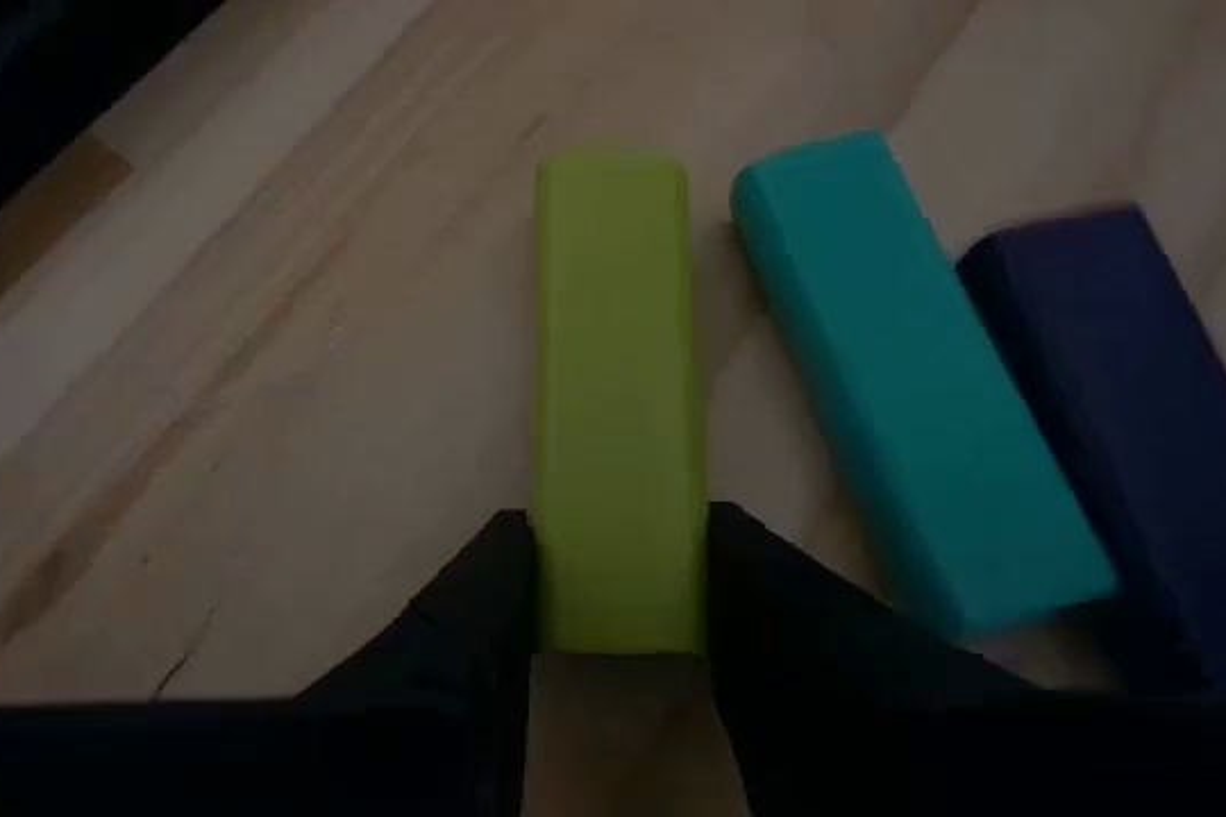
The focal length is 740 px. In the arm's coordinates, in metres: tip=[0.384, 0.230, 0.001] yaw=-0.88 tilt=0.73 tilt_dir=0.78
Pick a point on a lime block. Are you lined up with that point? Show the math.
Lime block: at (614, 398)
Going straight down, the gripper lands at: (620, 543)
Offset right in the image ≈ 0.000 m
Offset up in the image ≈ 0.016 m
Image right, in the arm's axes = (cos(yaw), sin(yaw)) = (cos(-0.88), sin(-0.88)) = (0.637, -0.771)
Image up, in the arm's axes = (-sin(yaw), cos(yaw)) = (0.771, 0.637)
Move = offset right × image right + offset up × image up = 0.000 × (0.637, -0.771) + 0.016 × (0.771, 0.637) = (0.012, 0.010) m
New position = tip + move = (0.384, 0.230) + (0.012, 0.010) = (0.396, 0.240) m
Distance to move = √(0.012² + 0.010²) = 0.016 m
Lined up (within 0.02 m)? 0.016 < 0.02, so yes
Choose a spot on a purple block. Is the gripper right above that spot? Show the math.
Purple block: at (1104, 389)
Going straight down, the gripper lands at: (620, 543)
Offset right in the image ≈ 0.063 m
Offset up in the image ≈ 0.014 m
Image right, in the arm's axes = (cos(yaw), sin(yaw)) = (cos(-0.88), sin(-0.88)) = (0.637, -0.771)
Image up, in the arm's axes = (-sin(yaw), cos(yaw)) = (0.771, 0.637)
Move = offset right × image right + offset up × image up = 0.063 × (0.637, -0.771) + 0.014 × (0.771, 0.637) = (0.051, -0.040) m
New position = tip + move = (0.384, 0.230) + (0.051, -0.040) = (0.435, 0.190) m
Distance to move = √(0.051² + (-0.040)²) = 0.065 m
Lined up (within 0.02 m)? 0.065 ≥ 0.02, so no
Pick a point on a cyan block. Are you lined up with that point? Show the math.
Cyan block: at (911, 409)
Going straight down, the gripper lands at: (620, 543)
Offset right in the image ≈ 0.037 m
Offset up in the image ≈ 0.012 m
Image right, in the arm's axes = (cos(yaw), sin(yaw)) = (cos(-0.88), sin(-0.88)) = (0.637, -0.771)
Image up, in the arm's axes = (-sin(yaw), cos(yaw)) = (0.771, 0.637)
Move = offset right × image right + offset up × image up = 0.037 × (0.637, -0.771) + 0.012 × (0.771, 0.637) = (0.033, -0.021) m
New position = tip + move = (0.384, 0.230) + (0.033, -0.021) = (0.417, 0.209) m
Distance to move = √(0.033² + (-0.021)²) = 0.039 m
Lined up (within 0.02 m)? 0.039 ≥ 0.02, so no
